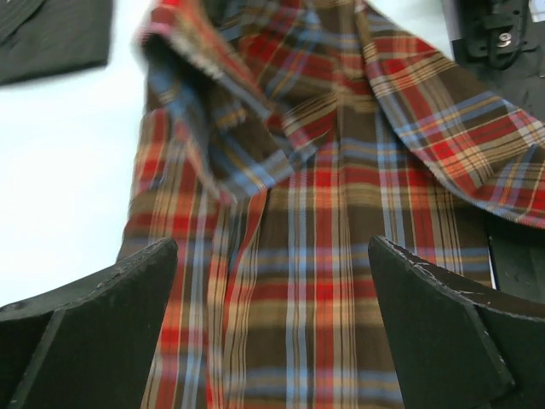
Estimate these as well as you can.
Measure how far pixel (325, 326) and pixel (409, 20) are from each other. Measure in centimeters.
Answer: ~37.6 centimeters
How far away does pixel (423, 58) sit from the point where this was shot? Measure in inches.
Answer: 14.6 inches, roughly.
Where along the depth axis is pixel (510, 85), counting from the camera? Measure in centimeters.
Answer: The camera is 35.0 centimeters from pixel (510, 85).
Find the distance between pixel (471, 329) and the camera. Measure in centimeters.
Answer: Pixel (471, 329) sits about 7.2 centimeters away.
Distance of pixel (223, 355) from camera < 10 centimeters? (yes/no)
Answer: no
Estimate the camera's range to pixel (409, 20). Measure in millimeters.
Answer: Its depth is about 404 millimeters.
